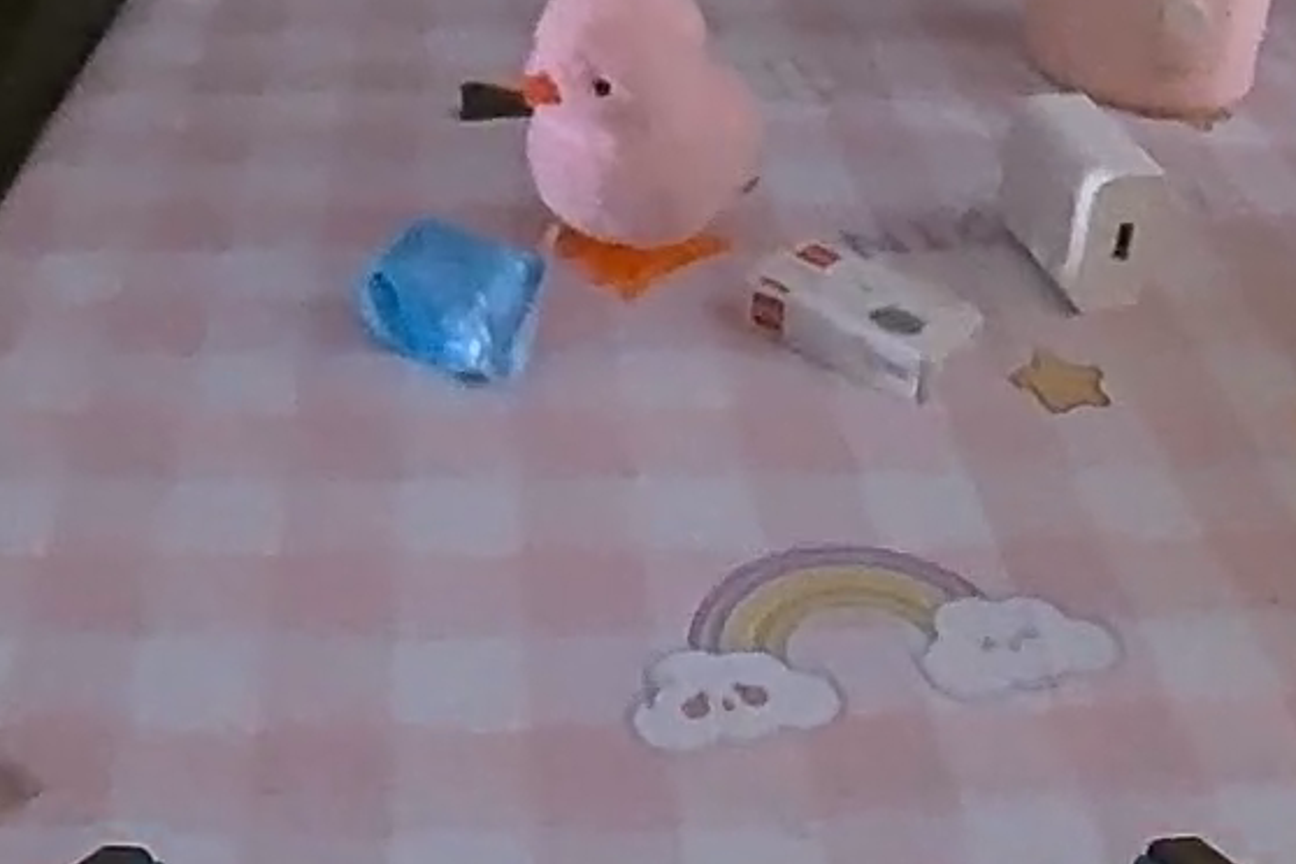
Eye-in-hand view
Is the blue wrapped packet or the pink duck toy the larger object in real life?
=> pink duck toy
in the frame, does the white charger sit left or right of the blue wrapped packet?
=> right
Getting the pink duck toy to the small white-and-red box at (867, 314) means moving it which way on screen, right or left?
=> right
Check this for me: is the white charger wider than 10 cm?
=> no
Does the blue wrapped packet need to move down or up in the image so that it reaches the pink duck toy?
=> up
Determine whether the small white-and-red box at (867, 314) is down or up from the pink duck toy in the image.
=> down
